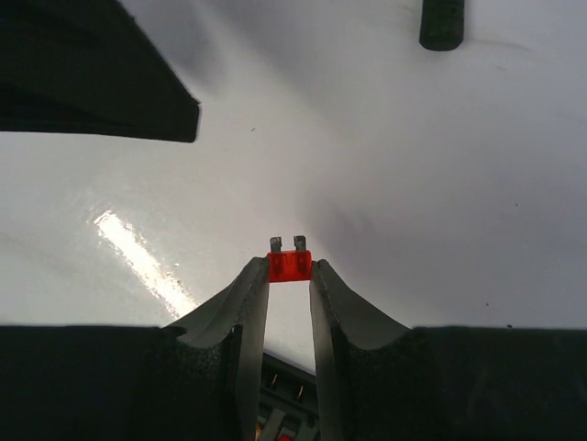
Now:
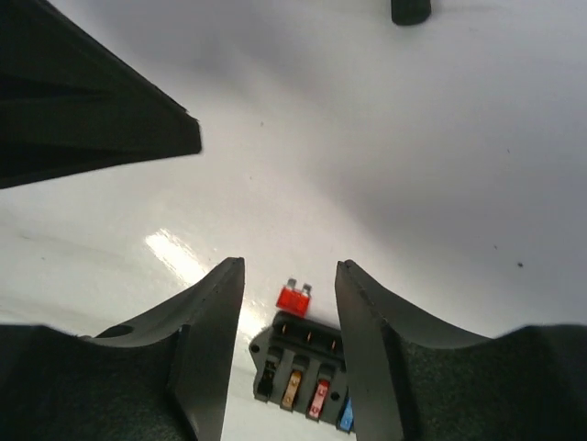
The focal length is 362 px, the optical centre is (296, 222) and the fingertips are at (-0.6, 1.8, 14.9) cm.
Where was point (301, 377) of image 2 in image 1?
[261, 428]
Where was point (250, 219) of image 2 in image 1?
[223, 235]
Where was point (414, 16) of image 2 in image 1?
[443, 42]
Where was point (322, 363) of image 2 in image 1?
[286, 414]
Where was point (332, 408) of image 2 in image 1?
out of view
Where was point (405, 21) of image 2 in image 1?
[433, 46]
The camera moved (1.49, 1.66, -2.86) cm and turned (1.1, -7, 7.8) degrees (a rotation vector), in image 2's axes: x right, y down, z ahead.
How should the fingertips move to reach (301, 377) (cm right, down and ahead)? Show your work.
Match in image 1: (261, 428)
Lens distortion: small
Corrected for the turn = (261, 428) rotated by (-1.1, 7, -7.8) degrees = (334, 437)
Disparity in y = 437 - 377 = 60 px
Pixels from centre = 437 - 222 = 215 px
Depth = (focal length * move down - pixels from centre * move ahead) / disparity = (362 * 1.66 - 215 * (-2.86)) / 60 = (600.92 - (-614.9)) / 60 = 1215.82 / 60 = 20.3 cm
Right of the camera = (x - centre x) * depth / focal length = (301 - 296) * 20.3 / 362 = 0.3 cm
Down from the camera = (y - centre y) * depth / focal length = (377 - 222) * 20.3 / 362 = 8.7 cm
From the fingertips = (right, down, depth) - fingertips = (0.3, 8.7, 20.3) - (-0.6, 1.8, 14.9) = (0.9, 6.9, 5.4) cm
Between the fingers? no
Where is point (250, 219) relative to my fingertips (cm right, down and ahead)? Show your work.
Match in image 1: (223, 235)
Lens distortion: small
Corrected for the turn = (223, 235) rotated by (-1.1, 7, -7.8) degrees = (271, 248)
Disparity in y = 248 - 219 = 29 px
Pixels from centre = 248 - 222 = 26 px
Depth = (focal length * move down - pixels from centre * move ahead) / disparity = (362 * 1.66 - 26 * (-2.86)) / 29 = (600.92 - (-74.36)) / 29 = 675.28 / 29 = 23.3 cm
Right of the camera = (x - centre x) * depth / focal length = (250 - 296) * 23.3 / 362 = -3.0 cm
Down from the camera = (y - centre y) * depth / focal length = (219 - 222) * 23.3 / 362 = -0.2 cm
From the fingertips = (right, down, depth) - fingertips = (-3.0, -0.2, 23.3) - (-0.6, 1.8, 14.9) = (-2.4, -2.0, 8.4) cm
Between the fingers? no
